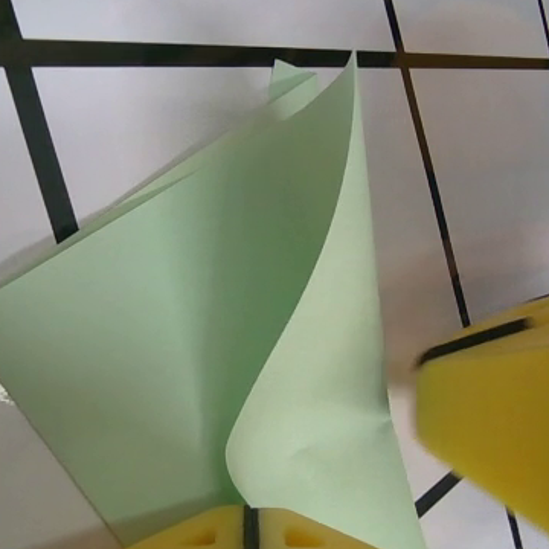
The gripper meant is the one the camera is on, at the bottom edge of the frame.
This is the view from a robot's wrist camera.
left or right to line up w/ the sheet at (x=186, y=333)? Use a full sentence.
Horizontally, the sheet at (x=186, y=333) is offset from the gripper to the left.
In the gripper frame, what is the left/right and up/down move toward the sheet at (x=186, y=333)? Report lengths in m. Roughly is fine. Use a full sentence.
The gripper should go 0.01 meters to the left and 0.03 meters up.
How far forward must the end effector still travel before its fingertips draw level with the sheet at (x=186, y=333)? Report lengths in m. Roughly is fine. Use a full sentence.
The axial distance from the jaws to the sheet at (x=186, y=333) is 0.02 meters.
